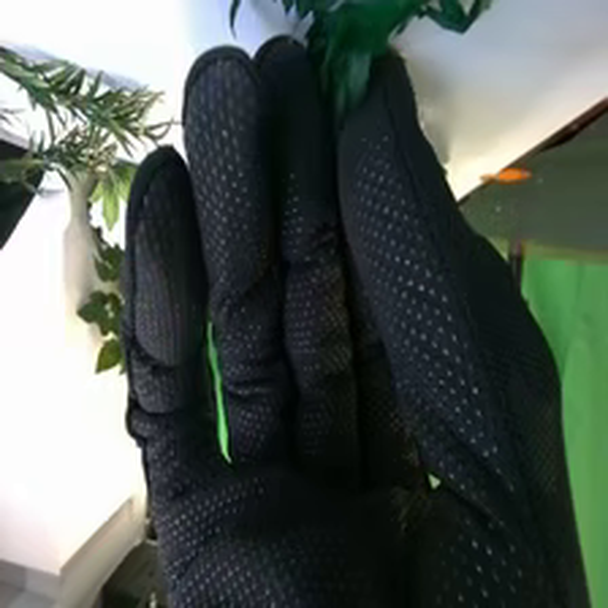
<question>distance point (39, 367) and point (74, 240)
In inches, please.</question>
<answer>24.5 in</answer>
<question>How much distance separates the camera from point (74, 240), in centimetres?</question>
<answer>246.9 cm</answer>
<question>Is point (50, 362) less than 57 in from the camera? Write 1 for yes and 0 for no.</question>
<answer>0</answer>
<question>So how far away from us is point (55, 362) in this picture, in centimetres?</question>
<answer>241.5 cm</answer>
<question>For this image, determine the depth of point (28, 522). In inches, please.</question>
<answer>97.4 in</answer>
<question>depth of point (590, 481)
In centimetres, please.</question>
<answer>117.8 cm</answer>
